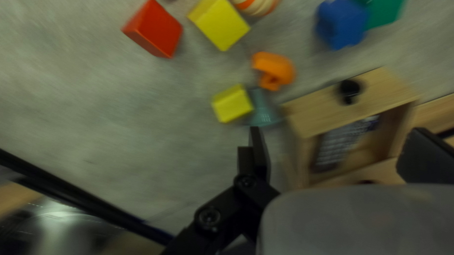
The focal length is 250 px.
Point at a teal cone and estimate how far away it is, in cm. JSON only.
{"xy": [262, 111], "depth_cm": 31.8}
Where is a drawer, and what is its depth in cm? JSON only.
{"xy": [350, 113], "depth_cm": 30.4}
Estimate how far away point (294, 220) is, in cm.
7.2
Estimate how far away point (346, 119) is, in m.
0.299
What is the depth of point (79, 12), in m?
0.219
